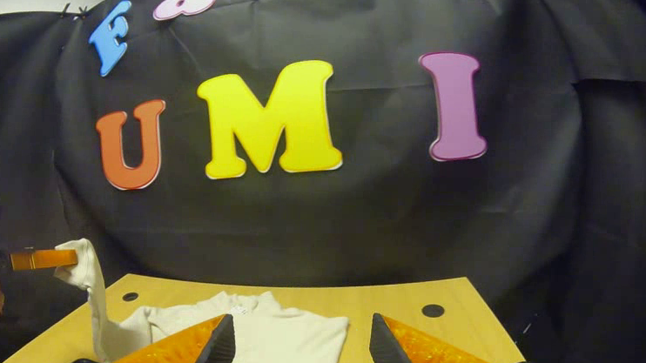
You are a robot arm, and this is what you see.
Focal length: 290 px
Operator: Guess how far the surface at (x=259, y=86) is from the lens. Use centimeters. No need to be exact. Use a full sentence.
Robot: The camera sees the surface at (x=259, y=86) at a depth of 67 centimeters.
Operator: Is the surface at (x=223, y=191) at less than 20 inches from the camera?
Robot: No.
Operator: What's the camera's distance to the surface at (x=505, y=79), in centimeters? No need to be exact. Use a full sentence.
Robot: Looking through the camera, the surface at (x=505, y=79) is about 61 centimeters away.
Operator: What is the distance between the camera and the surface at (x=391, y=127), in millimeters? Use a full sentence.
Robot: In camera coordinates, the surface at (x=391, y=127) has a depth of 656 millimeters.
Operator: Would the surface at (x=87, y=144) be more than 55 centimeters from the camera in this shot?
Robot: Yes.
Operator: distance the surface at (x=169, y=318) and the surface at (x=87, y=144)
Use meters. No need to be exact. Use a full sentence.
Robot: In the real scene, the surface at (x=169, y=318) and the surface at (x=87, y=144) are separated by 0.75 meters, point to point.
